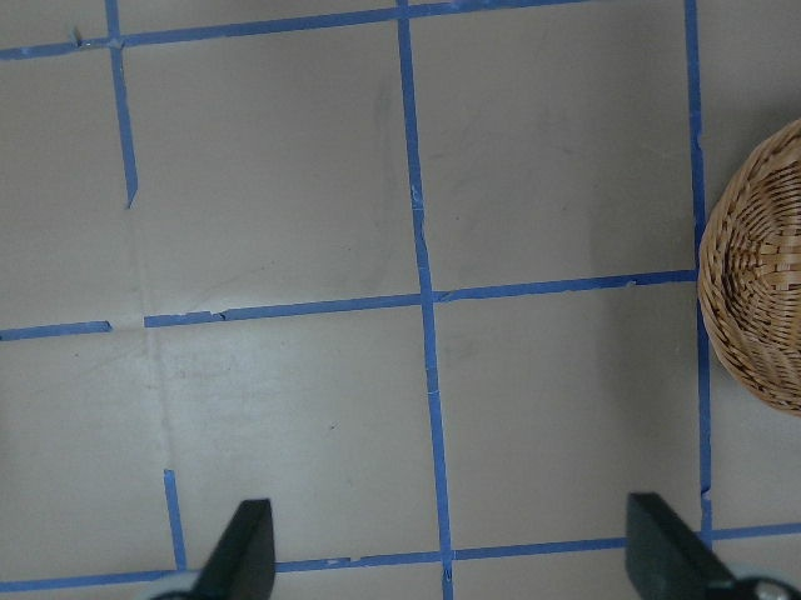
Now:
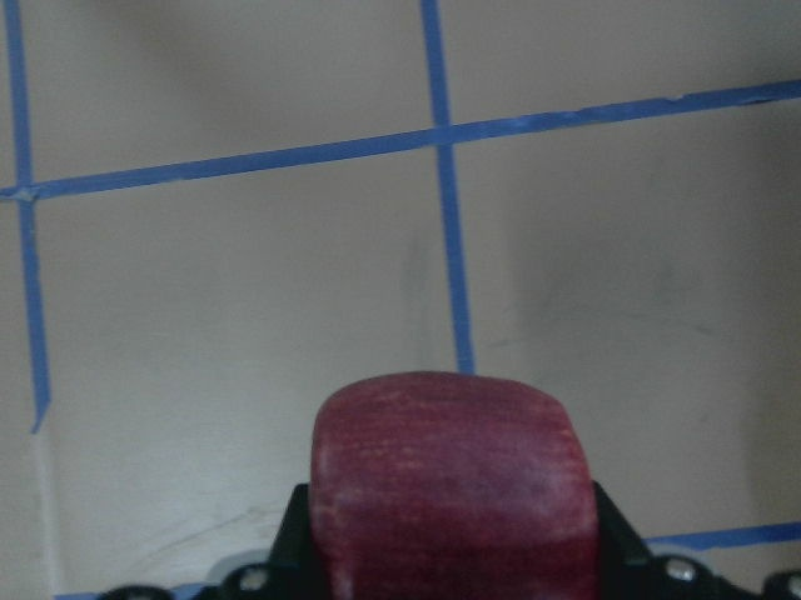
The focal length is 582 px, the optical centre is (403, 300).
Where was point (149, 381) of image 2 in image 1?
[204, 176]
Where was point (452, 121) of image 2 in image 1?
[409, 3]
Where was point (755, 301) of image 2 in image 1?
[600, 132]
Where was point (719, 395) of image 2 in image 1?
[573, 193]
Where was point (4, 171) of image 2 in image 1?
[100, 25]
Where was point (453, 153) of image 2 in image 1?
[409, 25]
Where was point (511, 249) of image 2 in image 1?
[446, 92]
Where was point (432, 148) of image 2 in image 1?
[395, 21]
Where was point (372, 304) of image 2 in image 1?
[353, 127]
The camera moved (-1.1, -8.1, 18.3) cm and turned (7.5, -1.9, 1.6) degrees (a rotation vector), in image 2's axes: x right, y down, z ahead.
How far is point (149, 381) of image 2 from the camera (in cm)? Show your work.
In image 1: (204, 176)
Lens distortion: small
Corrected for the turn = (204, 176) rotated by (-7.5, 1.9, -1.6) degrees = (227, 260)
Disparity in y = 260 - 381 = -121 px
Pixels from centre = 260 - 300 = -40 px
Depth = (focal length * move down - pixels from centre * move ahead) / disparity = (582 * (-8.1) - (-40) * 18.3) / (-121) = (-4714.2 - (-732)) / (-121) = -3982.2 / (-121) = 32.9 cm
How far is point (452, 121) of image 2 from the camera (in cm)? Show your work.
In image 1: (409, 3)
Lens distortion: small
Corrected for the turn = (409, 3) rotated by (-7.5, 1.9, -1.6) degrees = (421, 93)
Disparity in x = 421 - 452 = -31 px
Pixels from centre = 421 - 403 = 18 px
Depth = (focal length * move right - pixels from centre * move ahead) / disparity = (582 * (-1.1) - 18 * 18.3) / (-31) = (-640.2 - 329.4) / (-31) = -969.6 / (-31) = 31.3 cm
